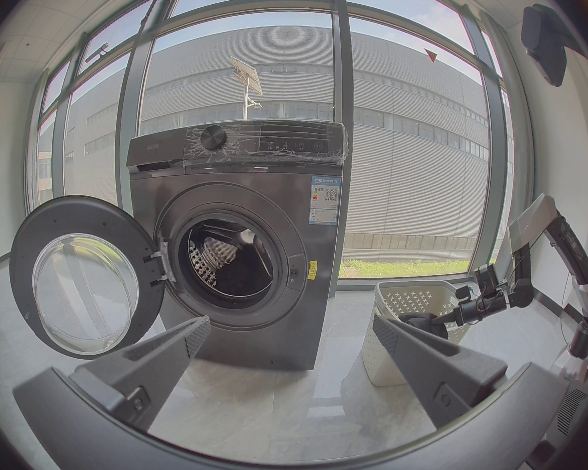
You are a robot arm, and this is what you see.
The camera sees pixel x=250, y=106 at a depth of 34 inches.
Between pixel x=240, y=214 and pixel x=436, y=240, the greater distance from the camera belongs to pixel x=436, y=240.
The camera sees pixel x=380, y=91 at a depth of 31 inches.
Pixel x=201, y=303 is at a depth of 19 inches.
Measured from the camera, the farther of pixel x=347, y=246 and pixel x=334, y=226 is pixel x=347, y=246.
